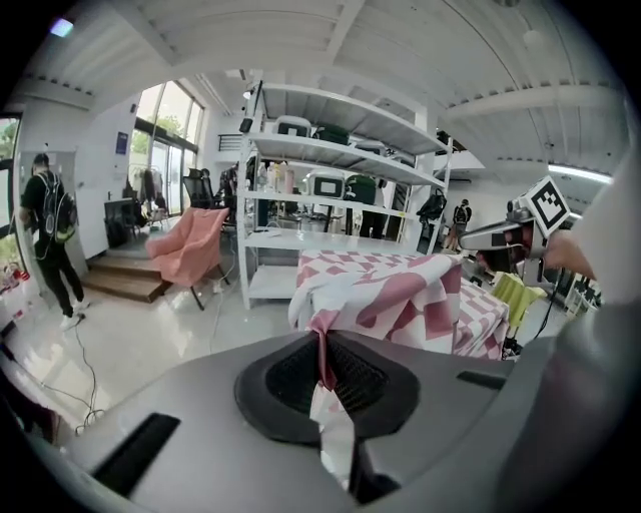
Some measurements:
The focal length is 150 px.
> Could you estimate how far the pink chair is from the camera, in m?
0.97 m.
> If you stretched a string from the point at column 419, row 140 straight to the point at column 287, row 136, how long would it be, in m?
1.33 m.
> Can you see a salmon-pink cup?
No.
